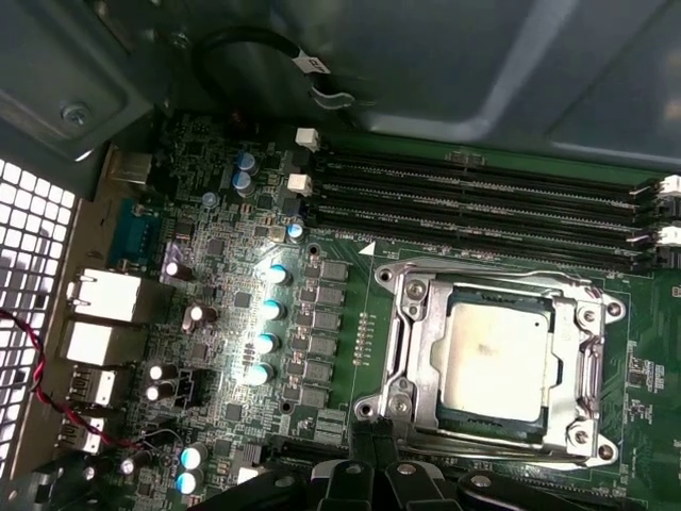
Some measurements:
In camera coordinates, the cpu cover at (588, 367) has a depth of 163 millimetres.
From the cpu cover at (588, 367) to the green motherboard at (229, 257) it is 153 millimetres.
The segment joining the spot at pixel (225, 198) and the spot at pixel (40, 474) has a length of 124 millimetres.
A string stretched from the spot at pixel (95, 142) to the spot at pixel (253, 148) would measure 68 millimetres.
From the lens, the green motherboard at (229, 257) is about 184 millimetres away.
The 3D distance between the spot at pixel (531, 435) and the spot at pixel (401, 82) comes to 144 millimetres.
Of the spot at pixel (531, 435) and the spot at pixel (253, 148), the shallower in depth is the spot at pixel (531, 435).
